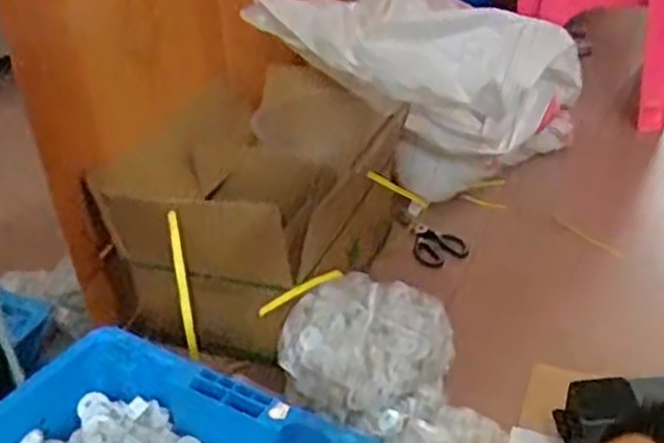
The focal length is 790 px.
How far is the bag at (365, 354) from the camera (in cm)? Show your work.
Edge pixels: (277, 353), (454, 353)
True span ≈ 24.5 cm
Span in pixels = 454 - 277 = 177 px
Distance from the camera = focal length * true span / span in pixels = 790 * 24.5 / 177 = 109.4 cm
